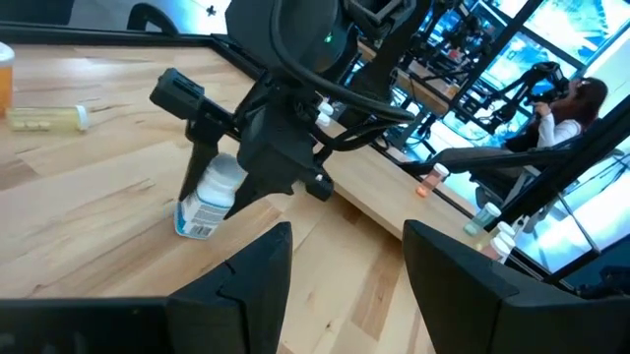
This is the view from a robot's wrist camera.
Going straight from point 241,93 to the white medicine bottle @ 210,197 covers 383 millimeters.
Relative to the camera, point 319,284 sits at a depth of 361 millimeters.
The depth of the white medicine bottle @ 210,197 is 288 millimeters.
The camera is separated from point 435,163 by 608 millimeters.
